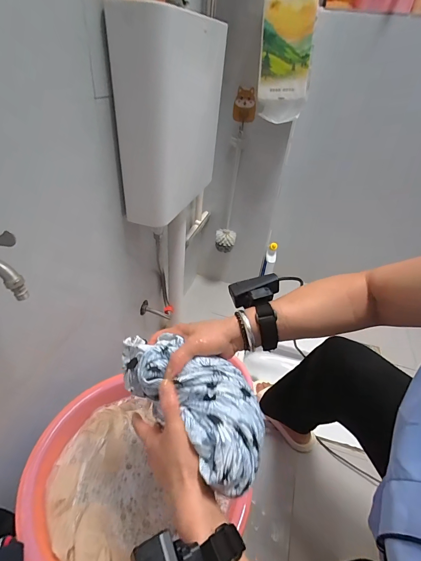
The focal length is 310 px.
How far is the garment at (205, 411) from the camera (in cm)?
36.7
